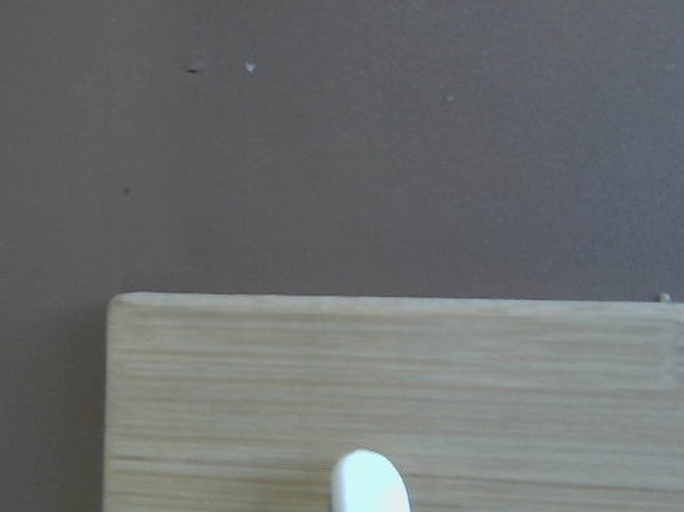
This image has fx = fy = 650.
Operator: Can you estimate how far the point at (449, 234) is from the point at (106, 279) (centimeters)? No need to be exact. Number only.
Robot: 10
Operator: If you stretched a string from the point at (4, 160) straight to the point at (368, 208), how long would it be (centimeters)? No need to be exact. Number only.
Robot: 11
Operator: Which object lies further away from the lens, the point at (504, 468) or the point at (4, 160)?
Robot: point at (4, 160)
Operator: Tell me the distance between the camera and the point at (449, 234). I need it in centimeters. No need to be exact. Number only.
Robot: 18
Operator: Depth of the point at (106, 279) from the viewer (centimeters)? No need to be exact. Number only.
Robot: 19
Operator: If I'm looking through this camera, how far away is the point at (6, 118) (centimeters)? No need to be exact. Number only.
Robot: 19
